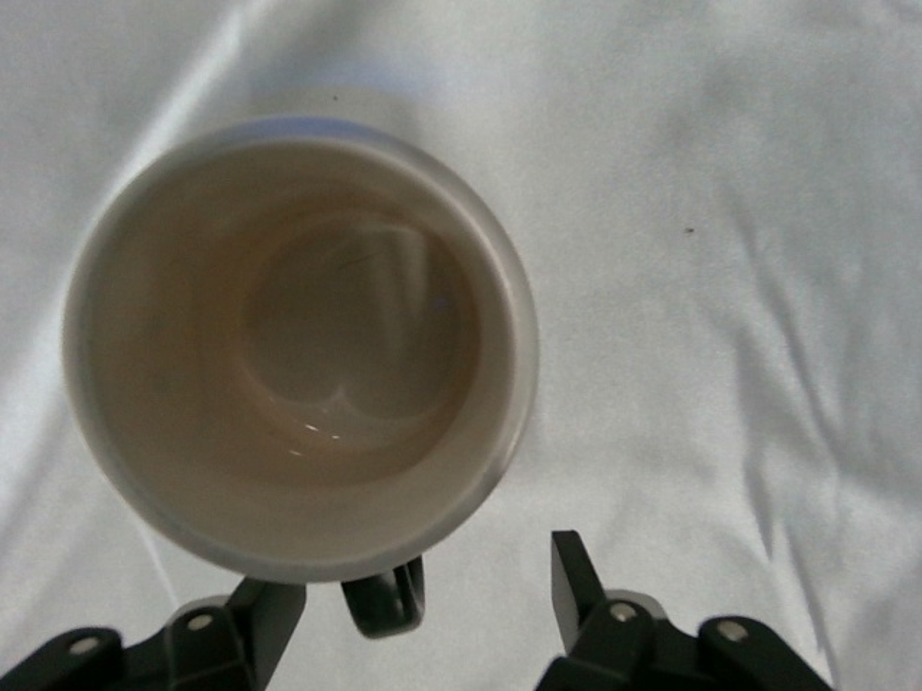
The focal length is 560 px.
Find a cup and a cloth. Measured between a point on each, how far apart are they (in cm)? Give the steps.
Cup: at (303, 327), depth ≈ 19.0 cm
Cloth: at (696, 169), depth ≈ 20.1 cm
Offset in the image plane ≈ 15.1 cm
Depth offset = 20.1 − 19.0 = 1.1 cm
Straight-line distance = √(offset in the image plane² + depth offset²) = √(15.1² + 1.1²) = 15.1 cm
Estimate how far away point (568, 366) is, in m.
0.20
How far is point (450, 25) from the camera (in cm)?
19.0
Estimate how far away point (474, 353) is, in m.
0.19
